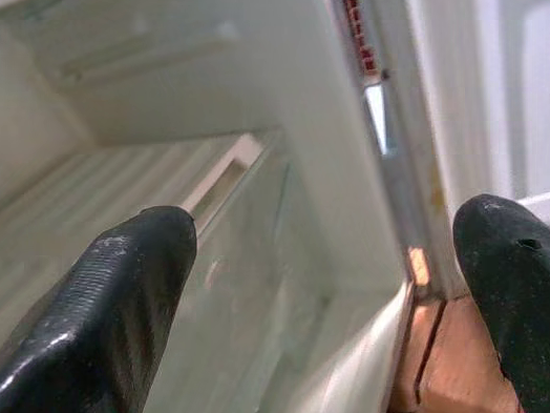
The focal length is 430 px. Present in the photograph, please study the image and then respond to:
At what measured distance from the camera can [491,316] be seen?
0.084 meters

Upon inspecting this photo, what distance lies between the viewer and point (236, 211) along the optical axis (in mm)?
352

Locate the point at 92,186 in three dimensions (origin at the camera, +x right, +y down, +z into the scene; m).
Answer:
(-0.170, -0.019, 0.408)

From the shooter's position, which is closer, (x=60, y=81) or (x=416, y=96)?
(x=416, y=96)

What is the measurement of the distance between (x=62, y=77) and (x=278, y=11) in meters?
0.285

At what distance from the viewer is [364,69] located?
334mm

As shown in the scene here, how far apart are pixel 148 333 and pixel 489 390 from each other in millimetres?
437

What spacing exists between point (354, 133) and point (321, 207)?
101 mm

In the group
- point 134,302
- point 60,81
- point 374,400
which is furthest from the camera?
point 60,81

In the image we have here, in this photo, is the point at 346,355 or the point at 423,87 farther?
the point at 346,355

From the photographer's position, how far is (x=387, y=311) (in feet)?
1.503

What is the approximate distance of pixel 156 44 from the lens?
0.394 meters

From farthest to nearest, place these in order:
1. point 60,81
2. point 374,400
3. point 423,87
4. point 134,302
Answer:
1. point 60,81
2. point 374,400
3. point 423,87
4. point 134,302

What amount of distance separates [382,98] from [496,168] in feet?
0.349

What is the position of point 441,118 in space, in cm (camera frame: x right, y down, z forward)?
(13.0, -6.9, 32.7)

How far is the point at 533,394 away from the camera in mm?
70

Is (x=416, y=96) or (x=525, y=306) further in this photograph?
(x=416, y=96)

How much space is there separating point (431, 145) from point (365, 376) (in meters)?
0.230

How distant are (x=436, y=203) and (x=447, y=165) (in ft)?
0.169

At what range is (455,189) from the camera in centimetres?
37.0

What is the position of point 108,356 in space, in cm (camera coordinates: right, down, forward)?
(-2.4, 2.2, 6.3)

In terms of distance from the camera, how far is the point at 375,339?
440mm

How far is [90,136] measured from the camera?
532 mm
